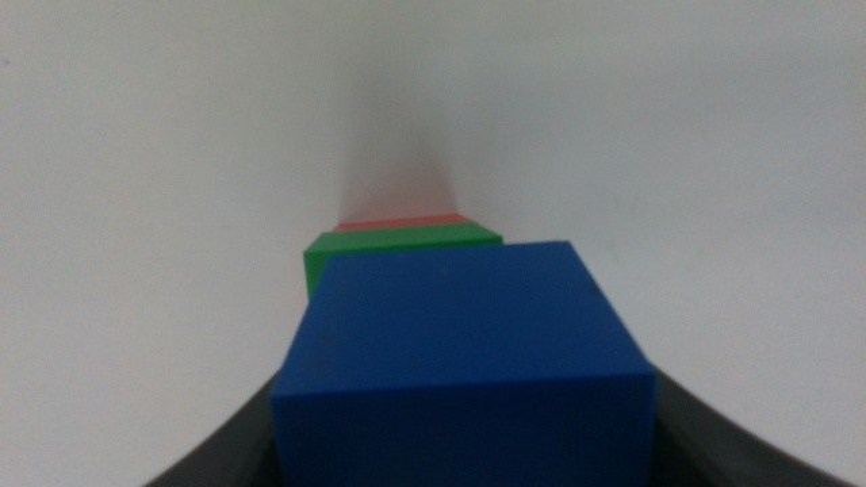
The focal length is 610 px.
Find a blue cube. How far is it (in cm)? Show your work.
Position in the image: (467, 376)
Edges: (284, 364), (648, 364)
Apparent size = 648 - 284 = 364 px
Actual size ≈ 5.3 cm
Distance from the camera = focal length · actual size / apparent size = 610 · 5.3 / 364 = 8.9 cm
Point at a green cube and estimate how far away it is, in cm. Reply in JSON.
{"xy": [462, 234], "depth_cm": 19.8}
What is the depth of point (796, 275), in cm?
26.5
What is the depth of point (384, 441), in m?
0.083
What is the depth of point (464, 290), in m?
0.113
